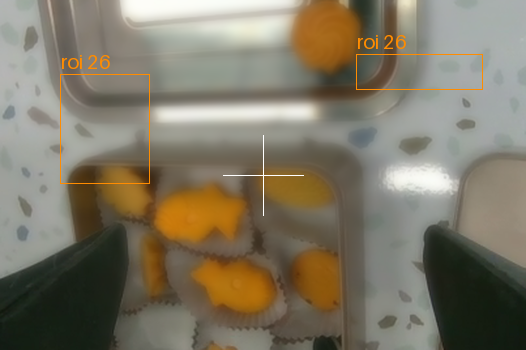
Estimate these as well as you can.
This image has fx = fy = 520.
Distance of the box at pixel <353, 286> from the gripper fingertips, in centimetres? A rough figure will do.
17cm.
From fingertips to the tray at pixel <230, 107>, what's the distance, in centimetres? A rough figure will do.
20cm.
